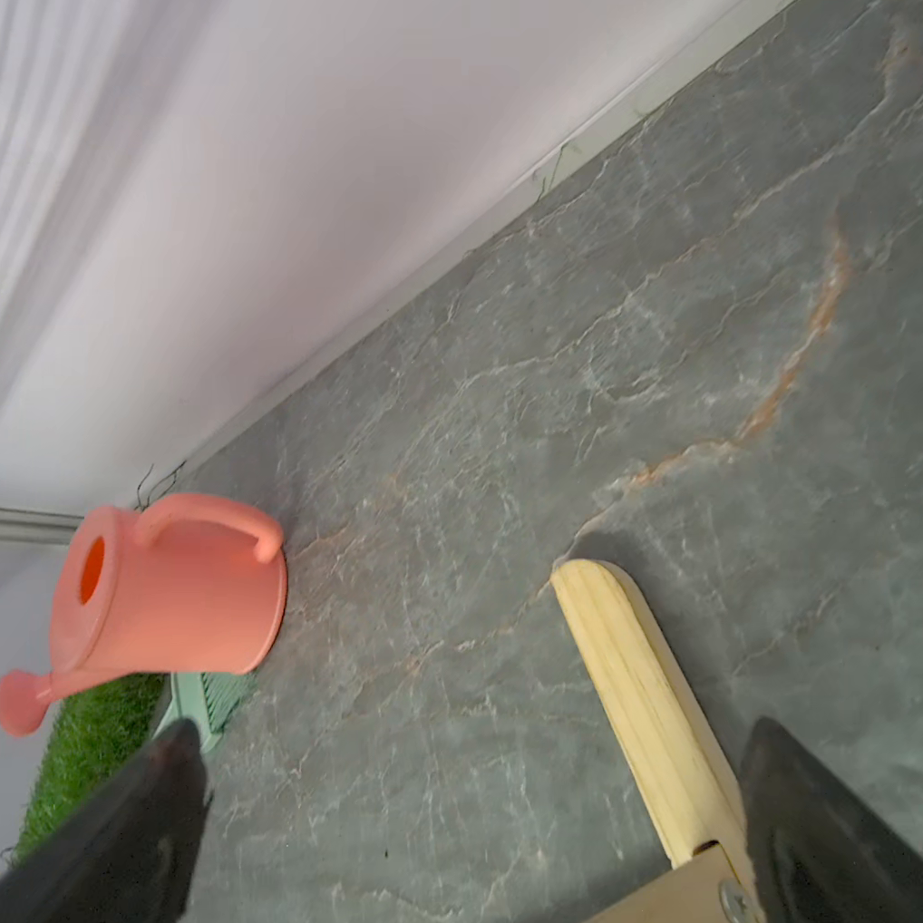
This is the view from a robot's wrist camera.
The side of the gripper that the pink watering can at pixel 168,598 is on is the left.
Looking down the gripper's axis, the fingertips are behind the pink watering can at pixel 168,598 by 225 millimetres.
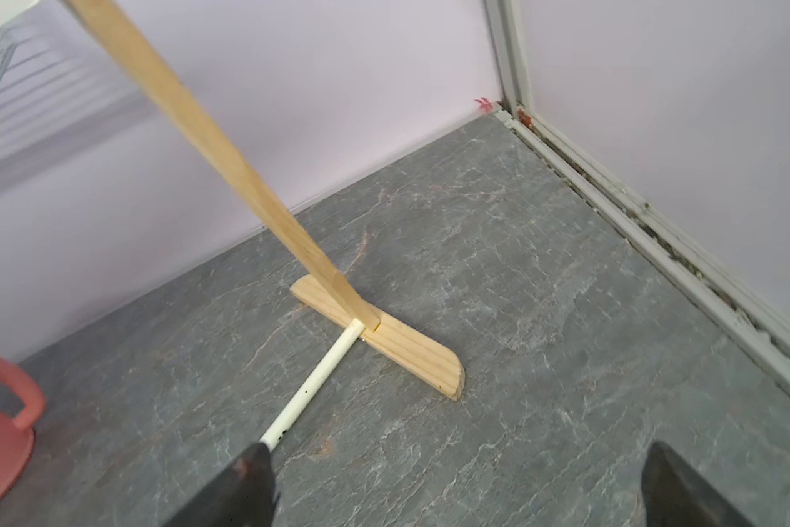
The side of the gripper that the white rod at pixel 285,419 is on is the left.
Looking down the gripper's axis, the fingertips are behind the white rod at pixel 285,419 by 181 millimetres.
